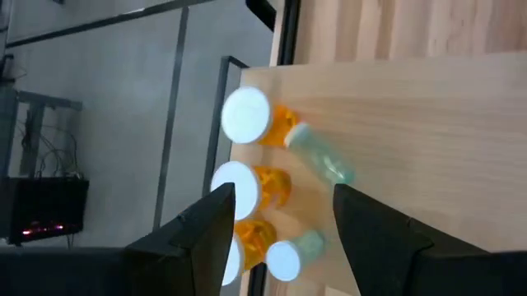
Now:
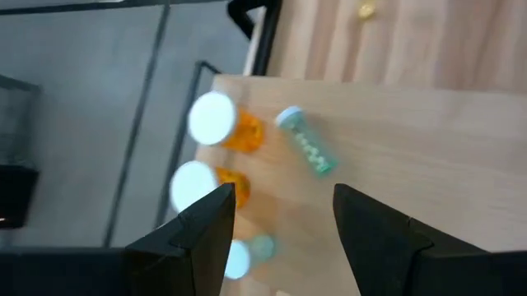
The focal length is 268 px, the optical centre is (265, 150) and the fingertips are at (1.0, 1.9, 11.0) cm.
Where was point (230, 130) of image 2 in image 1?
[267, 125]
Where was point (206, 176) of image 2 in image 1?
[246, 175]
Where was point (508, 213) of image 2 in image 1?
out of view
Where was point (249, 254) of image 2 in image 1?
[298, 252]
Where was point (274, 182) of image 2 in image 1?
[316, 176]
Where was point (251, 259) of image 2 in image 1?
[301, 257]
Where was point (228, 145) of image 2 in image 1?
[264, 141]
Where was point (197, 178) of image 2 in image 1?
[237, 178]
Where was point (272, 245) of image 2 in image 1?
[320, 242]
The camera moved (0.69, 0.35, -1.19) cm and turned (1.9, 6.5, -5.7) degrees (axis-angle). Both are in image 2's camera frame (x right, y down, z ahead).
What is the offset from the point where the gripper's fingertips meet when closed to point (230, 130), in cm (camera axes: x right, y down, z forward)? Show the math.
Match in image 1: (267, 125)
Lens distortion: small
Corrected for the turn = (267, 125) rotated by (-1.9, -6.5, 5.7) degrees = (239, 133)
Shift in x = 239 - 230 = 9 px, too small to triangulate
Depth by eye ~ 20.5 cm
Right of the camera = (x - centre x) * depth / focal length = (230 - 265) * 20.5 / 268 = -2.7 cm
Down from the camera = (y - centre y) * depth / focal length = (130 - 150) * 20.5 / 268 = -1.5 cm
From the fingertips = (right, down, depth) - fingertips = (-2.7, -1.5, 20.5) - (1.0, 1.9, 11.0) = (-3.7, -3.4, 9.5) cm
Would closing now pinch that exact spot? no
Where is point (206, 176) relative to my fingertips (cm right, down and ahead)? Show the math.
Match in image 1: (246, 175)
Lens distortion: small
Corrected for the turn = (246, 175) rotated by (-1.9, -6.5, 5.7) degrees = (212, 181)
Shift in x = 212 - 206 = 6 px, too small to triangulate
Depth by eye ~ 20.4 cm
Right of the camera = (x - centre x) * depth / focal length = (206 - 265) * 20.4 / 268 = -4.5 cm
Down from the camera = (y - centre y) * depth / focal length = (176 - 150) * 20.4 / 268 = 2.0 cm
From the fingertips = (right, down, depth) - fingertips = (-4.5, 2.0, 20.4) - (1.0, 1.9, 11.0) = (-5.5, 0.1, 9.4) cm
Would closing now pinch that exact spot? no
